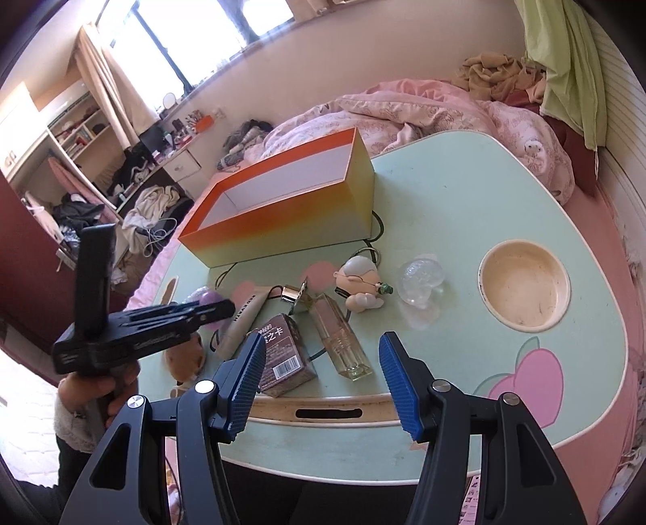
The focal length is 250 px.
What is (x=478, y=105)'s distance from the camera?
1.384 ft

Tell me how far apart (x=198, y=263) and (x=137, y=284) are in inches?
70.06

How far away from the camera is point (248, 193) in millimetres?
359

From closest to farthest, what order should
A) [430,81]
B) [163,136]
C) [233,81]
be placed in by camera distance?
[430,81] → [233,81] → [163,136]

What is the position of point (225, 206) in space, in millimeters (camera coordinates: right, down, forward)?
(-159, -110, 375)

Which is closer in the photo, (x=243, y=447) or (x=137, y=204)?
(x=243, y=447)

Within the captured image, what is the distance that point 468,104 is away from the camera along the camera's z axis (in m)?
0.386

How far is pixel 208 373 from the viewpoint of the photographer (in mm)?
222

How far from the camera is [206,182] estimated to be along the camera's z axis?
4.709 ft

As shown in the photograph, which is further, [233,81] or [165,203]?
[165,203]

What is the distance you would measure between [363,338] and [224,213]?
0.314 meters

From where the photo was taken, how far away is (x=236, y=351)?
22.5cm

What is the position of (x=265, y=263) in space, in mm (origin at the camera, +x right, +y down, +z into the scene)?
(-66, -12, 284)

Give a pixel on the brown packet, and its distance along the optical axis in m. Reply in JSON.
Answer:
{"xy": [284, 359], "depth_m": 0.173}

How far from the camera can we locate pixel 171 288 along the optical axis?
14.39 inches

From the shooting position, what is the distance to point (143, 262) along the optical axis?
1.553m

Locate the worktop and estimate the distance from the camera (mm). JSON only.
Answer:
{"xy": [444, 209], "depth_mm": 216}

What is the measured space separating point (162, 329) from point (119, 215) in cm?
210.7

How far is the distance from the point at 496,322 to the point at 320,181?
0.277 meters
